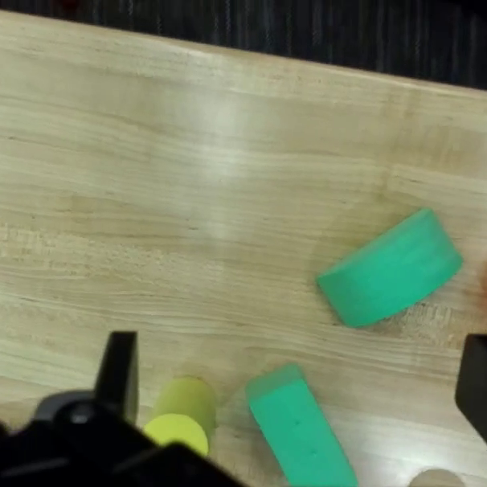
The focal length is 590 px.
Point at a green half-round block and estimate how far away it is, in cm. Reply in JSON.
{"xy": [407, 262], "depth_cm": 32.8}
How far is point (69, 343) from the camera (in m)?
0.40
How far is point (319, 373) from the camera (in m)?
0.38
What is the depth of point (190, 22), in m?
1.34
